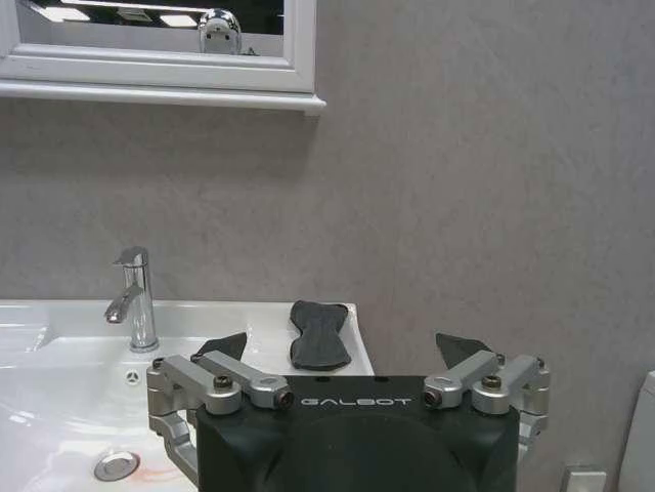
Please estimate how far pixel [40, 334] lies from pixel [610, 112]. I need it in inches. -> 45.2 inches
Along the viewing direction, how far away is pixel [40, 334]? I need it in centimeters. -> 72.6 centimeters
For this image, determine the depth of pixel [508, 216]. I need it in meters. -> 0.784 meters
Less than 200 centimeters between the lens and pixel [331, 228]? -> yes
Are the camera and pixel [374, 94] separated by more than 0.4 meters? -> yes
